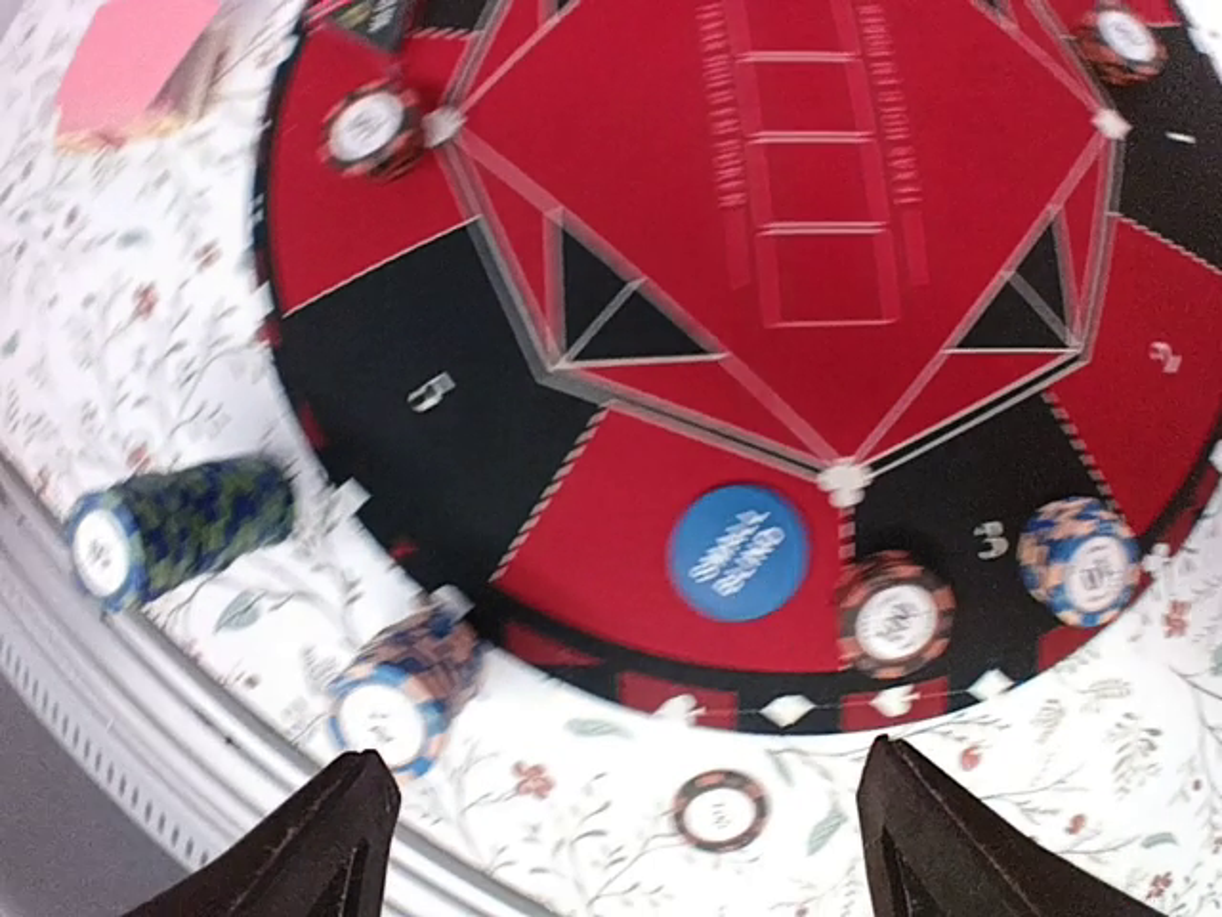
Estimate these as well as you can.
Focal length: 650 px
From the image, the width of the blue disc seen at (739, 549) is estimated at 49 mm.
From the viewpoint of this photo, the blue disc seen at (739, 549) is 223 mm away.
